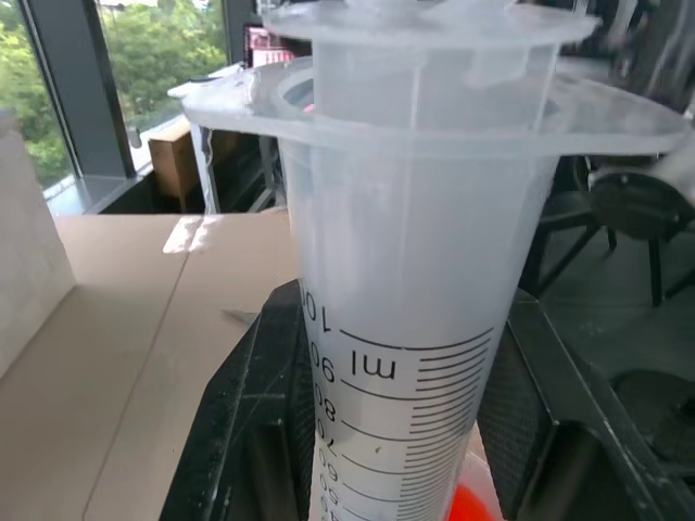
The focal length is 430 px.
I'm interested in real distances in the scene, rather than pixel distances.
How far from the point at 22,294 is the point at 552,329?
1.346 ft

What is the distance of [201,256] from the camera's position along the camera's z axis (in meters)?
0.50

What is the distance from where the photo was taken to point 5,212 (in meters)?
0.32

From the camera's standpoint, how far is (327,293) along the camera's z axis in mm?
60

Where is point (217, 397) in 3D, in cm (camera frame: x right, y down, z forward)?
(-1.9, 1.9, 6.0)

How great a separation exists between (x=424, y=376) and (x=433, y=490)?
0.03 metres

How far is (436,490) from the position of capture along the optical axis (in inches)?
3.24

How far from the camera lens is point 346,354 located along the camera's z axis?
63 mm

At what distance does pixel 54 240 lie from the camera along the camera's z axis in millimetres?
392

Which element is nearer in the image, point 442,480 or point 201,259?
point 442,480

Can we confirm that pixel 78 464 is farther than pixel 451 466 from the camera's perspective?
Yes

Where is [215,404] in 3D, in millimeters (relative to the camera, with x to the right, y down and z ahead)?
(-19, 20, 60)

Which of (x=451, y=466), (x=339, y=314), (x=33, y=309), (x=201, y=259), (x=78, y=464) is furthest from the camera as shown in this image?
(x=201, y=259)

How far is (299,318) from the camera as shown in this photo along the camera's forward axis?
0.237 ft

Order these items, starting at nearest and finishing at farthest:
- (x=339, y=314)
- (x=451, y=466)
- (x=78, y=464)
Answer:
1. (x=339, y=314)
2. (x=451, y=466)
3. (x=78, y=464)

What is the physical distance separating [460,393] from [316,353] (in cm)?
2.4

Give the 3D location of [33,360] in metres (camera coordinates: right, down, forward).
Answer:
(-0.257, 0.080, 0.343)

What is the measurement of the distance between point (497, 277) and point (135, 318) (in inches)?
16.10

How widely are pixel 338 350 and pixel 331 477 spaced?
1.45 inches

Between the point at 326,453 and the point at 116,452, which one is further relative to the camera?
the point at 116,452

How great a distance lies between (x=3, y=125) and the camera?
0.32 meters

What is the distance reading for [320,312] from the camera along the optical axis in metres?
0.06
